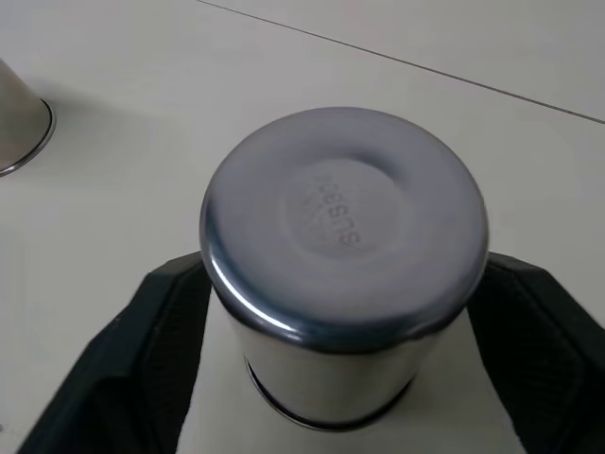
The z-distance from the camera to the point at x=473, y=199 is 7.1 centimetres.
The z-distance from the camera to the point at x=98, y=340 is 6.0 centimetres.
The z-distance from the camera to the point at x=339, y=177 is 6.8 centimetres.
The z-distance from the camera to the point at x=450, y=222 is 6.9 centimetres.
